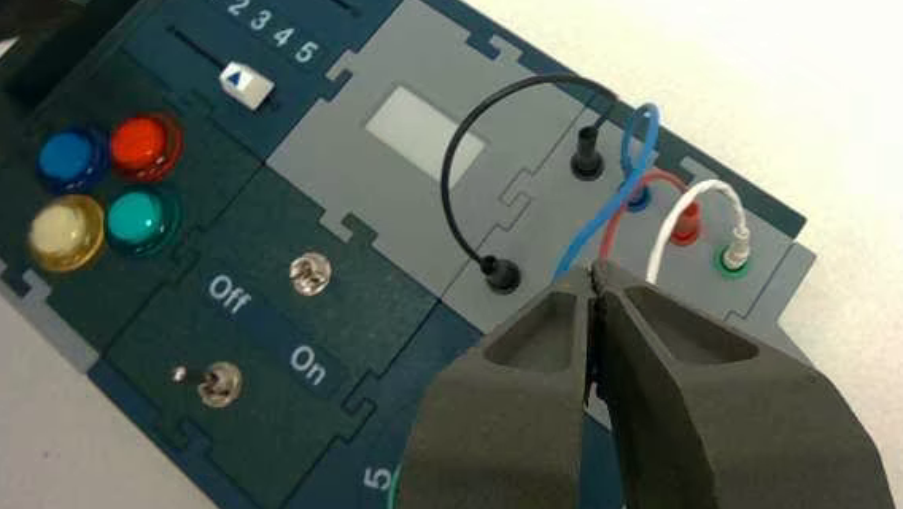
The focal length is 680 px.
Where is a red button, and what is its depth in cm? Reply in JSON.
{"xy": [147, 137], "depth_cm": 28.8}
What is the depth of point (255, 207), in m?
0.283
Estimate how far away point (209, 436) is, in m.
0.257
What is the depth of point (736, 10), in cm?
38.7
